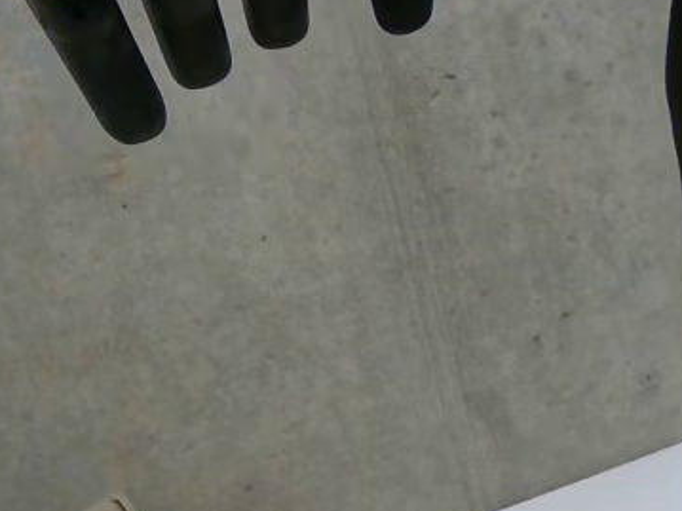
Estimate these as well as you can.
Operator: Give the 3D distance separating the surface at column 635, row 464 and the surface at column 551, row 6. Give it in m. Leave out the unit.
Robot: 0.476
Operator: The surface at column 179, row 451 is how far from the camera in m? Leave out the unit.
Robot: 0.675
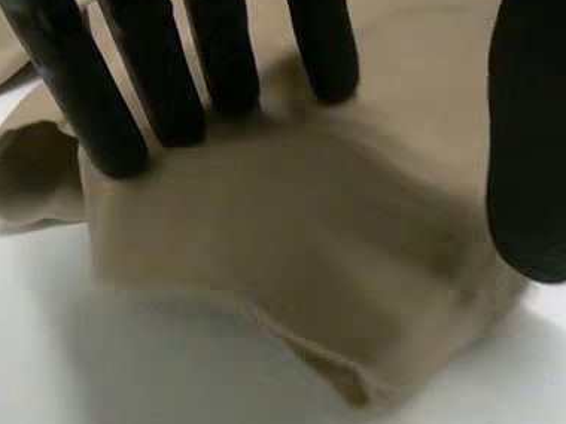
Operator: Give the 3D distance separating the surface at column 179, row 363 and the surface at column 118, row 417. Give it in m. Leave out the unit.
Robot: 0.033
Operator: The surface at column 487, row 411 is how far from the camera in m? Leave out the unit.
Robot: 0.225
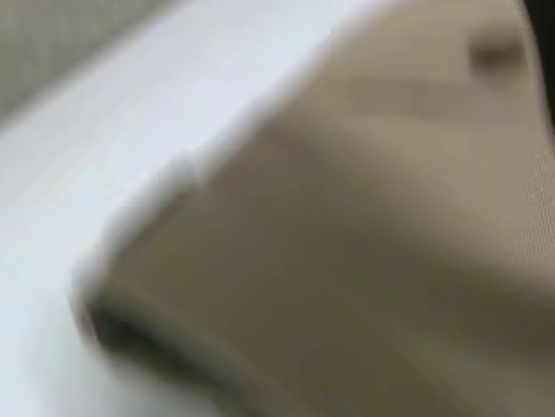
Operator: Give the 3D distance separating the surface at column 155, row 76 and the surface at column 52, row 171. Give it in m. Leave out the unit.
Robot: 0.116
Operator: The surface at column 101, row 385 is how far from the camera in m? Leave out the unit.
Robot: 0.276
